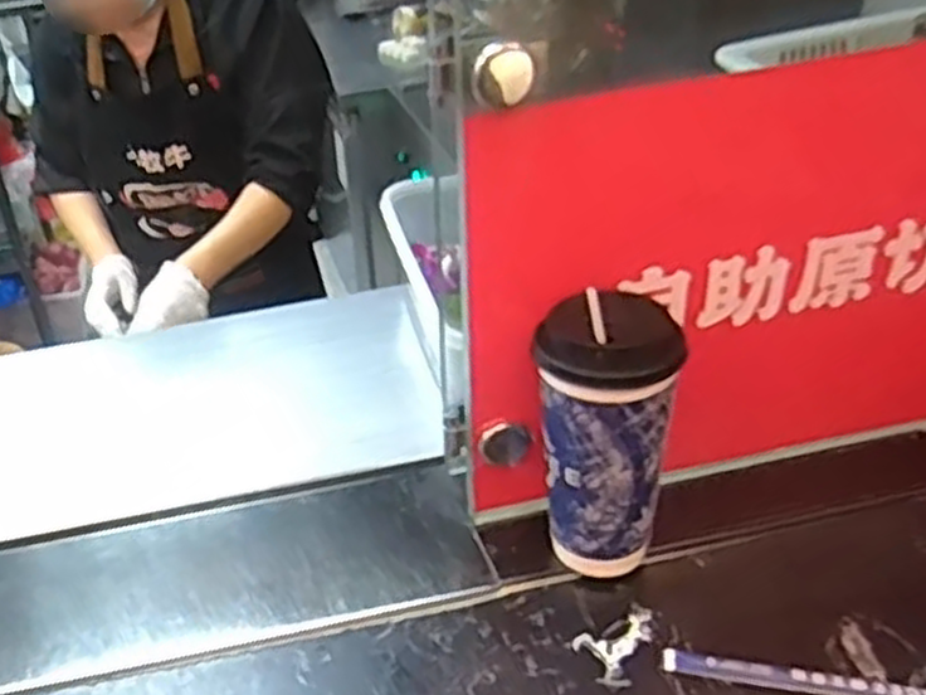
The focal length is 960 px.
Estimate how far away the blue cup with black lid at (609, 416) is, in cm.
62.7
